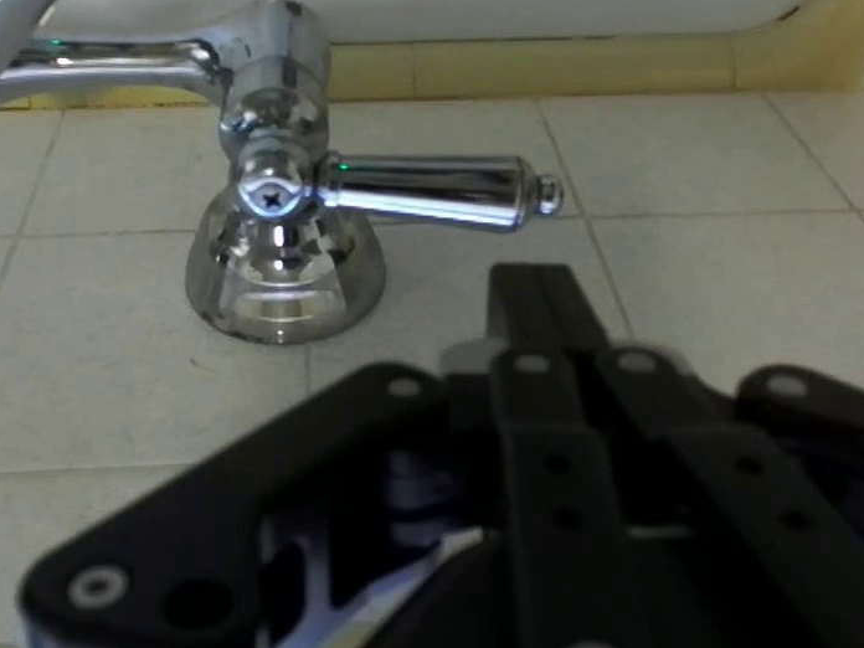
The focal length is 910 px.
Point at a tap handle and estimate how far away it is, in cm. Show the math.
Position in the image: (483, 193)
Edge pixels: (314, 189), (561, 194)
Apparent size = √((561 - 314)² + (194 - 189)²) = 247 px
Actual size ≈ 6.2 cm
Depth = focal length · actual size / apparent size = 910 · 6.2 / 247 = 22.8 cm
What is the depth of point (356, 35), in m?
0.430
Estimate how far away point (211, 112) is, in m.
0.422
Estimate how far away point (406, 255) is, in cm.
34.3
